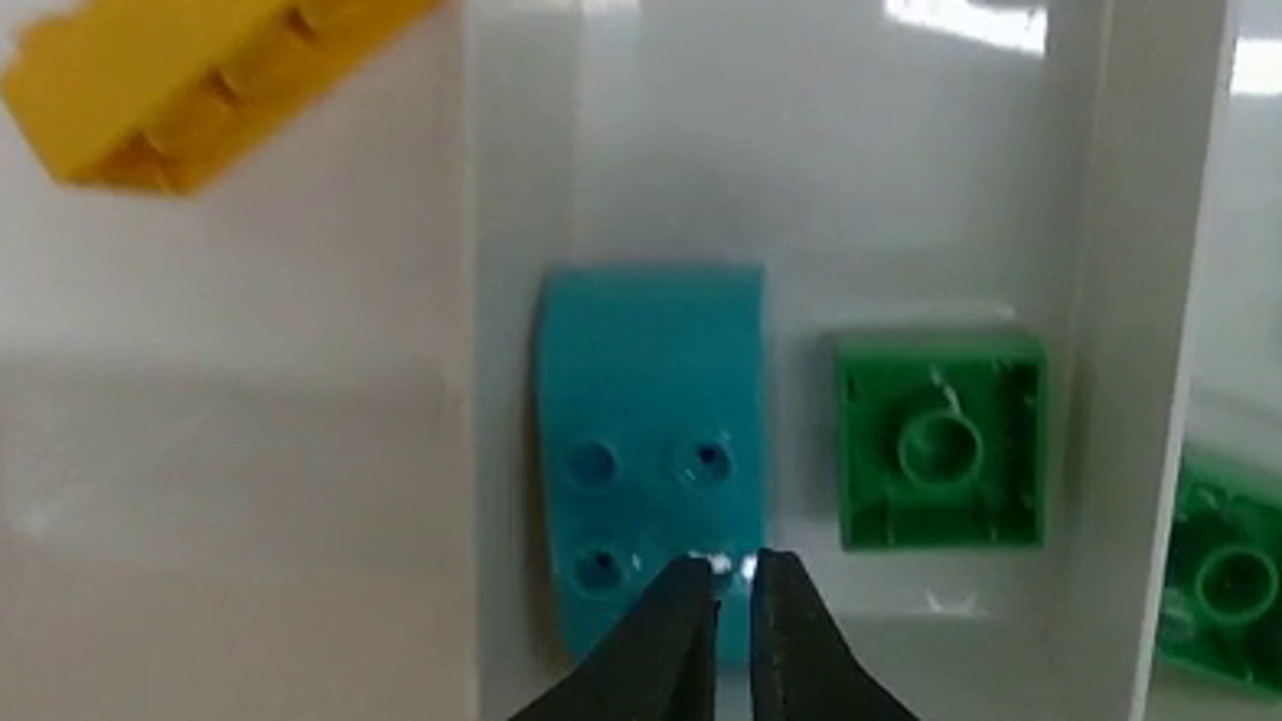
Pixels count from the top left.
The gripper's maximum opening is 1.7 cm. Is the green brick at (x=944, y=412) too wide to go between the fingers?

yes

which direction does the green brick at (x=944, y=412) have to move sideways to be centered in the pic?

left

